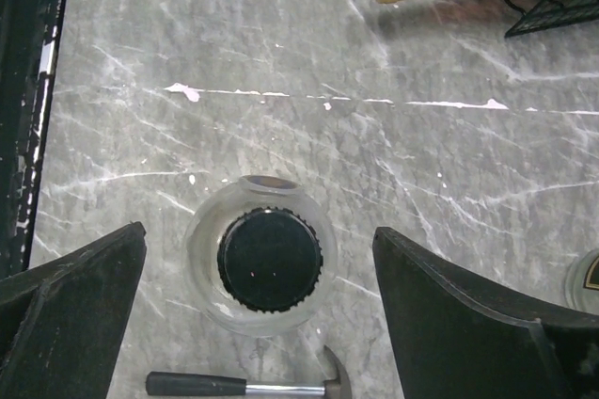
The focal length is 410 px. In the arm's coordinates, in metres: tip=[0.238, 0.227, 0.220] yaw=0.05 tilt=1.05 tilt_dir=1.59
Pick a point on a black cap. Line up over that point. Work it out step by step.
Black cap: pixel (269, 251)
Where the gripper would land: (256, 235)
Error right in the picture ≈ 0.004 m
Error up in the picture ≈ -0.006 m
Picture right, in the arm's axes = (cos(yaw), sin(yaw)) = (cos(0.05), sin(0.05)) = (0.999, 0.050)
Picture up, in the arm's axes = (-sin(yaw), cos(yaw)) = (-0.050, 0.999)
Move = error right * picture right + error up * picture up = 0.004 * (0.999, 0.050) + (-0.006) * (-0.050, 0.999) = (0.004, -0.006) m
New position = tip + move = (0.238, 0.227) + (0.004, -0.006) = (0.242, 0.221) m
Length of the move = sqrt(0.004^2 + (-0.006)^2) = 0.007 m
Already lined up (within 0.02 m)? 0.007 < 0.02, so yes
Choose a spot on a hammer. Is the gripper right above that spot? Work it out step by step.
Hammer: pixel (166, 384)
Where the gripper would land: (256, 235)
Error right in the picture ≈ -0.070 m
Error up in the picture ≈ -0.109 m
Picture right, in the arm's axes = (cos(yaw), sin(yaw)) = (cos(0.05), sin(0.05)) = (0.999, 0.050)
Picture up, in the arm's axes = (-sin(yaw), cos(yaw)) = (-0.050, 0.999)
Move = error right * picture right + error up * picture up = -0.070 * (0.999, 0.050) + (-0.109) * (-0.050, 0.999) = (-0.064, -0.112) m
New position = tip + move = (0.238, 0.227) + (-0.064, -0.112) = (0.174, 0.115) m
Length of the move = sqrt((-0.064)^2 + (-0.112)^2) = 0.129 m
Lined up (within 0.02 m)? 0.129 >= 0.02, so no
